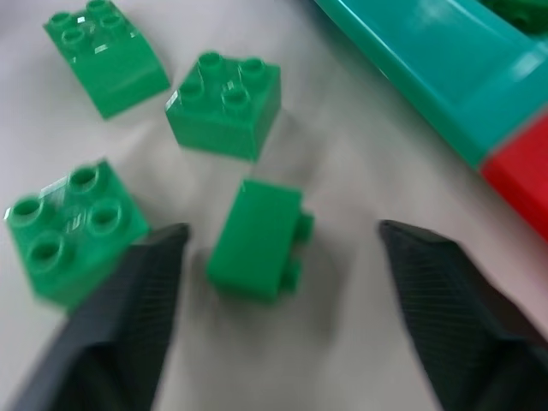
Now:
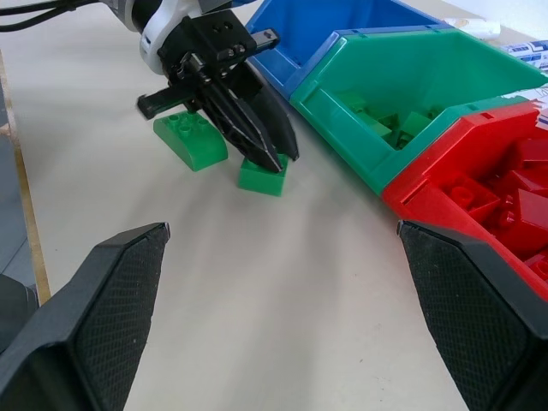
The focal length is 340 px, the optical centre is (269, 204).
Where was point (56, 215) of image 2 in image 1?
out of view
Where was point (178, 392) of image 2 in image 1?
out of view
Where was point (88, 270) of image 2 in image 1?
on the gripper
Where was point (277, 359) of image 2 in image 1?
out of view
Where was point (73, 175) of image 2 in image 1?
out of view
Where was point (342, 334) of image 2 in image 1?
out of view
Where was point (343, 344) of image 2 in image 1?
out of view
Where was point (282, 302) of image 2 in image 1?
out of view
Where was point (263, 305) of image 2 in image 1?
out of view
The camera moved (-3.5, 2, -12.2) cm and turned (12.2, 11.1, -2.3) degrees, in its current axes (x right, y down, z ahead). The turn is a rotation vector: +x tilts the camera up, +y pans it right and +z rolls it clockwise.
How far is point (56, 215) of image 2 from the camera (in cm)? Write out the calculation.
Same point in image 1: out of view, so can't triangulate
Estimated depth ≈ 21.4 cm
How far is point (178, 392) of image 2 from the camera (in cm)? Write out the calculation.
Same point in image 1: out of view, so can't triangulate
Estimated depth ≈ 15.1 cm
